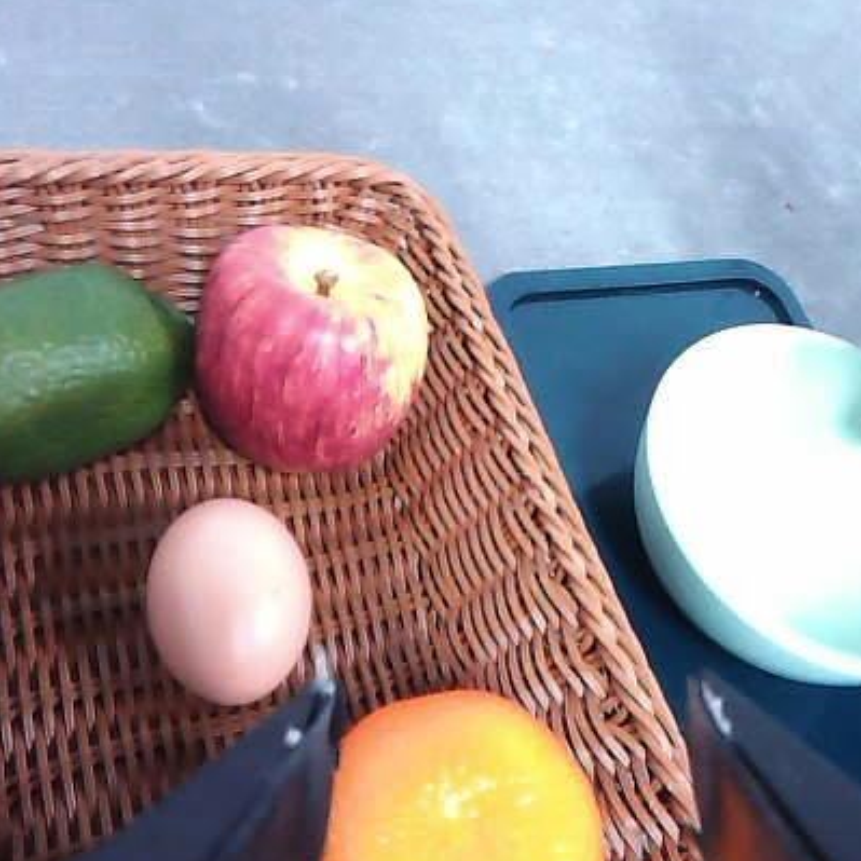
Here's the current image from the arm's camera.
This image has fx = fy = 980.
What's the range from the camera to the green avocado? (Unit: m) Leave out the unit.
0.266
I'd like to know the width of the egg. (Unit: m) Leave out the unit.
0.043
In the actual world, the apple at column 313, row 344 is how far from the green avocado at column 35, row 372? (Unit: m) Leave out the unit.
0.074
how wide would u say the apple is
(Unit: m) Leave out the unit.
0.069
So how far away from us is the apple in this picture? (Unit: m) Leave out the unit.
0.279
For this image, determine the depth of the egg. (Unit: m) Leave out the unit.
0.262
